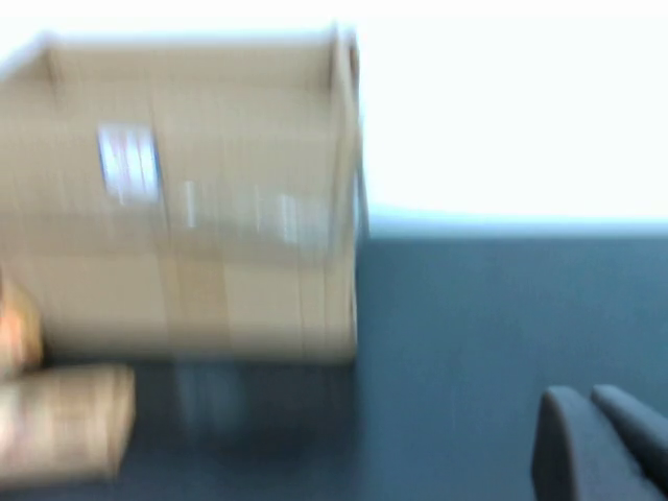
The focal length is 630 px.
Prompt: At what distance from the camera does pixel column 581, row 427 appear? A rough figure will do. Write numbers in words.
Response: ten centimetres

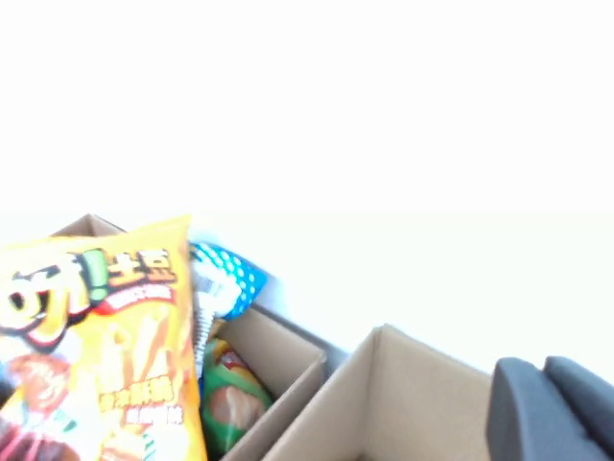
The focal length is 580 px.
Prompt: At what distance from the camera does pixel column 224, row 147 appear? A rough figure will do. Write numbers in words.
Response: forty-six centimetres

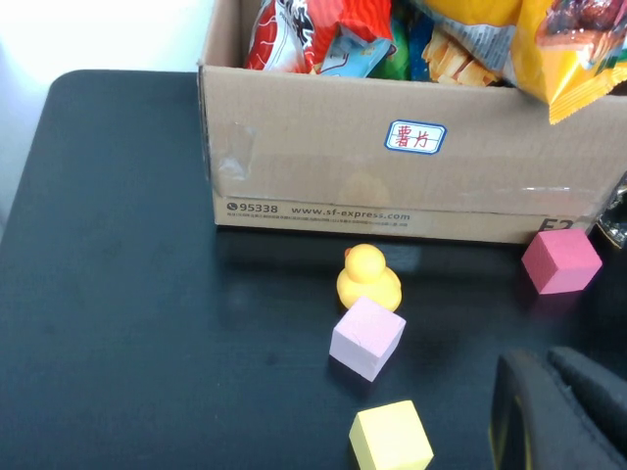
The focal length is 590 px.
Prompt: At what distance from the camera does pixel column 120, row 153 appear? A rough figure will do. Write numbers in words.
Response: fifty-five centimetres

